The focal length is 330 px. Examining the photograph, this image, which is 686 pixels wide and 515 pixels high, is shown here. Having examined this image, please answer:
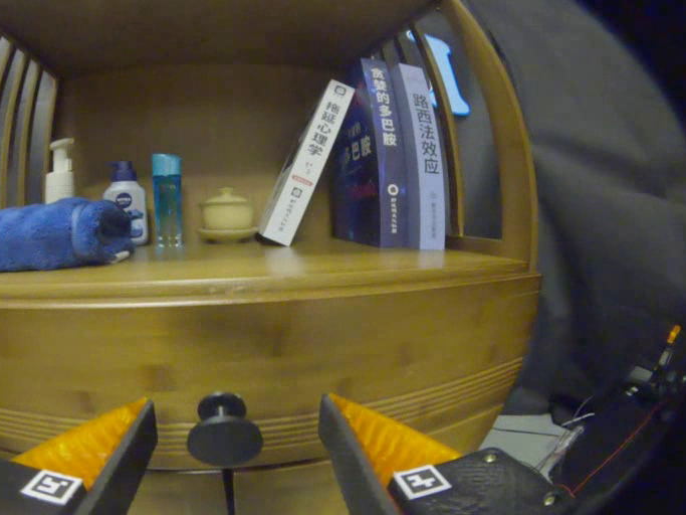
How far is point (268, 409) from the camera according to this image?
171 mm

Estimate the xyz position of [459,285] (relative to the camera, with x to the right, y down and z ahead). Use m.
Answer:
(0.081, 0.020, 0.216)

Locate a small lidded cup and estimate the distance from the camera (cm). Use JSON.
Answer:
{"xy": [227, 213], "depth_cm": 39.3}

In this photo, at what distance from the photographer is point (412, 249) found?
35.0 cm

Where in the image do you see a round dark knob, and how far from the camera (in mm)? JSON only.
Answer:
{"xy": [224, 431], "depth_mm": 123}

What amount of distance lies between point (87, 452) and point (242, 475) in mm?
141

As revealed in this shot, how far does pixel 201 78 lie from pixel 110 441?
1.954 ft

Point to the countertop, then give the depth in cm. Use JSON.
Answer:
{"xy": [233, 278], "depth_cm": 17.0}

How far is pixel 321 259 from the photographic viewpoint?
0.260 meters

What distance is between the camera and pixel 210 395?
5.97 inches

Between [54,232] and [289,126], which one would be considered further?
[289,126]

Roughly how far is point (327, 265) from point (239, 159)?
1.187 feet

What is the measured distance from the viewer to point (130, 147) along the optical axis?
1.376 ft

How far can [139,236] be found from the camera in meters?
0.385

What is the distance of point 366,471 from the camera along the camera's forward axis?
83 millimetres

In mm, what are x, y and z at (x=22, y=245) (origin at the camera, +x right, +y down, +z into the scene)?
(-226, -16, 154)

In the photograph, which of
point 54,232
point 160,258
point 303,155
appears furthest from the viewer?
point 303,155

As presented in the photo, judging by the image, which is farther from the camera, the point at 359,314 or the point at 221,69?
the point at 221,69

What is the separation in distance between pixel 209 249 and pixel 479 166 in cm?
76.2

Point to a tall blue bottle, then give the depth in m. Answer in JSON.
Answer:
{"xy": [167, 199], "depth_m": 0.385}

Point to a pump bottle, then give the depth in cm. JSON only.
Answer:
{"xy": [59, 171], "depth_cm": 31.2}

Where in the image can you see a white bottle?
[126, 200]

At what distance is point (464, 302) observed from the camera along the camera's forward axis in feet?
0.718
